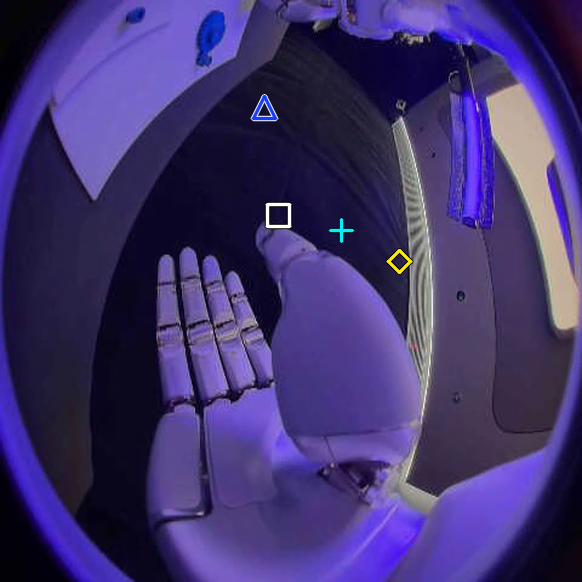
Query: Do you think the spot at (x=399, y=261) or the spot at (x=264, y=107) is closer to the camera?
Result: spot at (x=264, y=107)
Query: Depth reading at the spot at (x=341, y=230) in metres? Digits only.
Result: 0.843
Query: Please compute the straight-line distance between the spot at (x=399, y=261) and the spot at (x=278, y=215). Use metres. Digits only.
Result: 0.999
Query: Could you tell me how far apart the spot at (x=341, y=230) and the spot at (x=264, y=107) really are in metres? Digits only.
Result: 0.729
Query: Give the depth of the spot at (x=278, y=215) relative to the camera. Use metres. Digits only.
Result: 0.694
